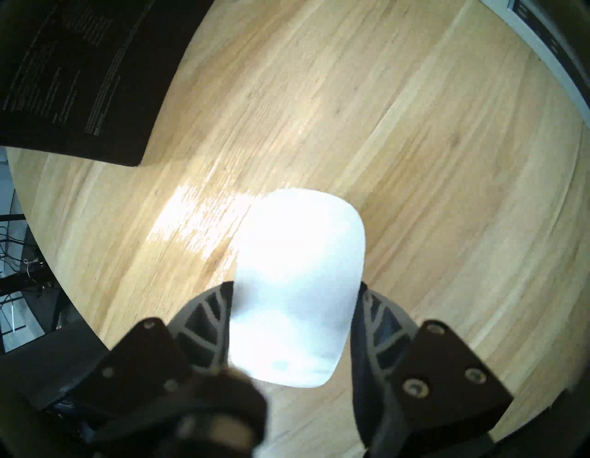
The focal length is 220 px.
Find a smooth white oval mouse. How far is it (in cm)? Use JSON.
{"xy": [302, 237], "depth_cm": 10.3}
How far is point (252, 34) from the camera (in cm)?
15.3
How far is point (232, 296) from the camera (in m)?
0.104
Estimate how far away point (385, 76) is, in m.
0.145
